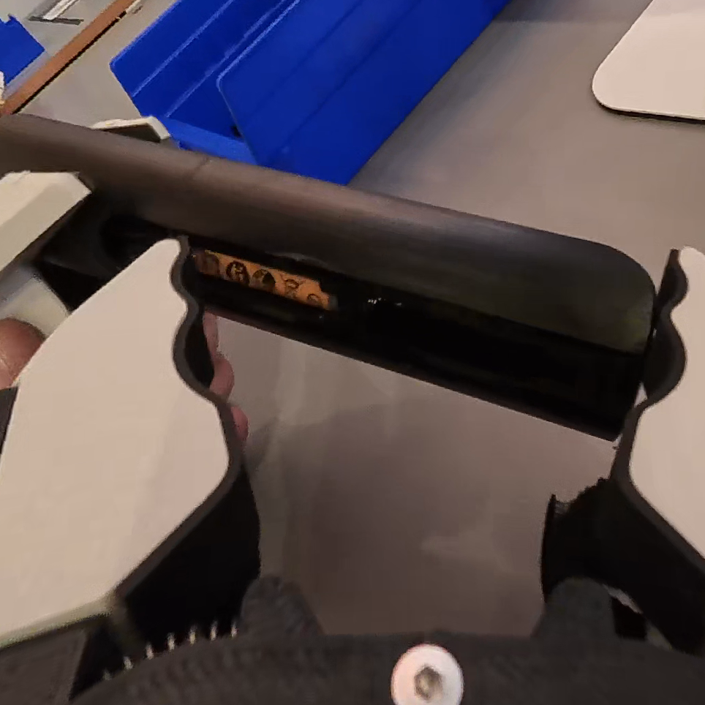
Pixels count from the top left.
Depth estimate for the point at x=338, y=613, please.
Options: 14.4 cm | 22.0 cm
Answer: 22.0 cm
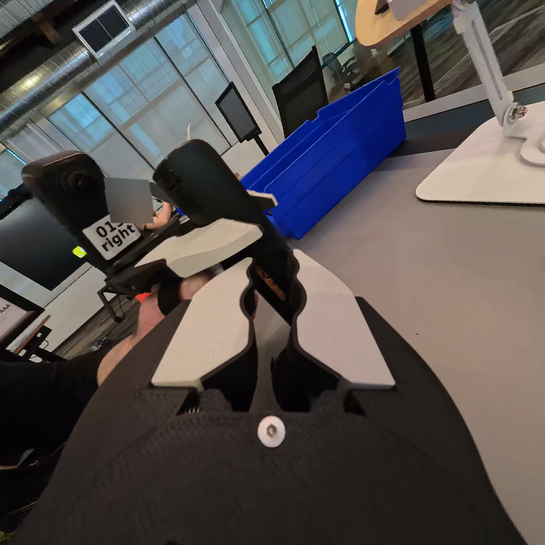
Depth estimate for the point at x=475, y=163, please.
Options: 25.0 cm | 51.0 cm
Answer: 25.0 cm
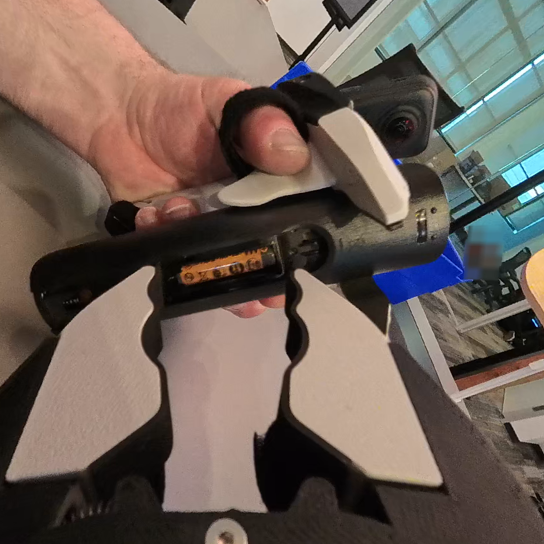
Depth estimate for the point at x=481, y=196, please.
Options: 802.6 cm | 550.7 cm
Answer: 550.7 cm
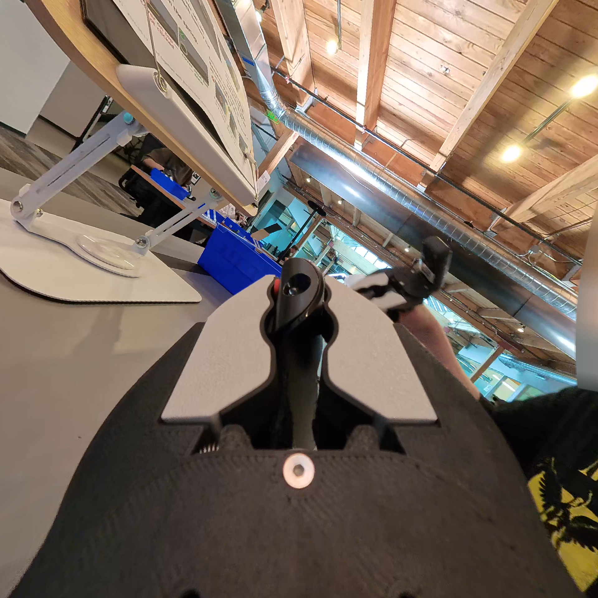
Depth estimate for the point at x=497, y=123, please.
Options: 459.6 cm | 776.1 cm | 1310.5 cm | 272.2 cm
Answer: 272.2 cm
